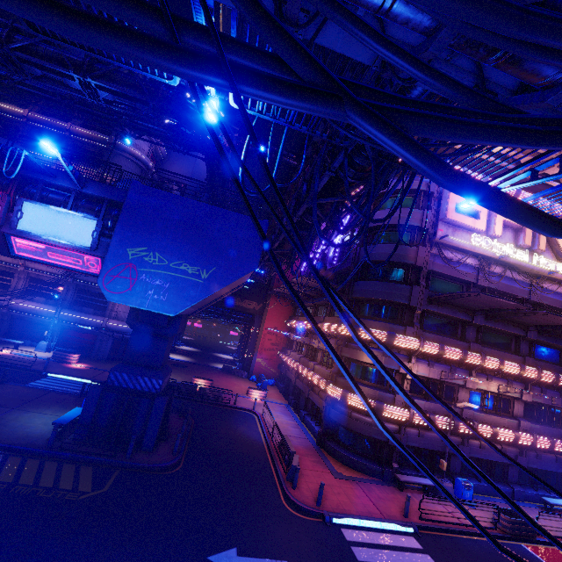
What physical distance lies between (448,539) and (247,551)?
10.6m

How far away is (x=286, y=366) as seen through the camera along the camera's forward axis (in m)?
38.1

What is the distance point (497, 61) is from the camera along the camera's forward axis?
9.93 feet

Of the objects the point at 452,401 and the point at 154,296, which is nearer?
the point at 154,296

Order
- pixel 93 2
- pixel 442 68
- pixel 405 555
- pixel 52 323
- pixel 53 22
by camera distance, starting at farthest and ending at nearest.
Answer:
pixel 52 323 → pixel 405 555 → pixel 442 68 → pixel 93 2 → pixel 53 22

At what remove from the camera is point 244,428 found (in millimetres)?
22141

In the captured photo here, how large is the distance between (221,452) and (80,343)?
2396 cm

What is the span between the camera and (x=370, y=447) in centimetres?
1941

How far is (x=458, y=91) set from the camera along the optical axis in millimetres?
2209

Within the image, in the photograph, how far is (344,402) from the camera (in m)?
19.9

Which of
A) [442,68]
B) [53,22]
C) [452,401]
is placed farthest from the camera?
[452,401]

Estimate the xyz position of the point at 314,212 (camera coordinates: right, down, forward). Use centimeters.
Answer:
(77, -158, 642)

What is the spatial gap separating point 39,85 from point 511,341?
46.8m

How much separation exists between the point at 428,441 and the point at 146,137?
4753 centimetres

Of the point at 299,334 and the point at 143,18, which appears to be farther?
the point at 299,334

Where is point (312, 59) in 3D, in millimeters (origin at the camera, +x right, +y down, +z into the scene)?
(180, -1279, 1621)

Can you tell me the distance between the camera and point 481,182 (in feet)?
5.78

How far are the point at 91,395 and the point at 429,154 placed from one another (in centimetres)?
1842

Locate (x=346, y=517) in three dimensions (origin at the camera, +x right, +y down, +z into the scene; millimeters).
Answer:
(3127, 11310, 13430)

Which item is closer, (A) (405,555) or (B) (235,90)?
(B) (235,90)

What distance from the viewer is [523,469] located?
80.5 inches

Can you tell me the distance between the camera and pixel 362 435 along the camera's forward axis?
19.6 meters

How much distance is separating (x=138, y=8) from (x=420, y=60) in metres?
1.97
